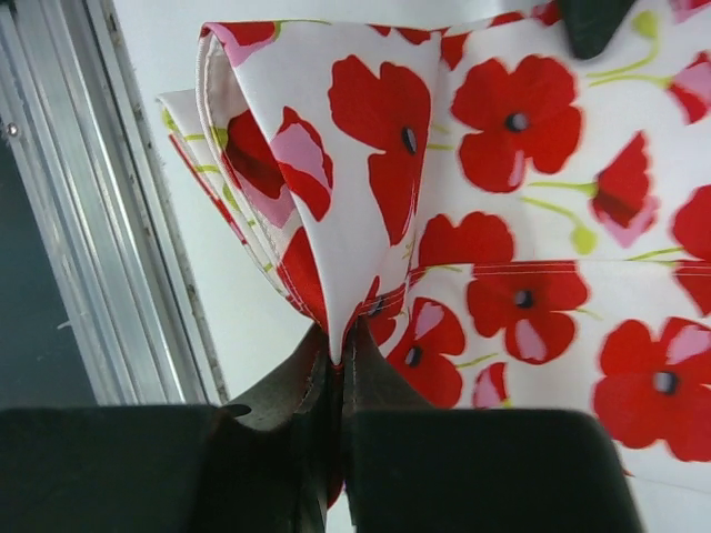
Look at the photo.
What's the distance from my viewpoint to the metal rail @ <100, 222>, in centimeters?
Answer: 32.5 cm
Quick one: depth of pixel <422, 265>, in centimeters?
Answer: 23.6 cm
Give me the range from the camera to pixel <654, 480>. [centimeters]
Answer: 21.4 cm
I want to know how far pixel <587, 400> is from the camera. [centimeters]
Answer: 21.6 cm
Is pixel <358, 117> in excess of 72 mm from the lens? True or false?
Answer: true
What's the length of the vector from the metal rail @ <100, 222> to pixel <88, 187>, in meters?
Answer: 0.028 m
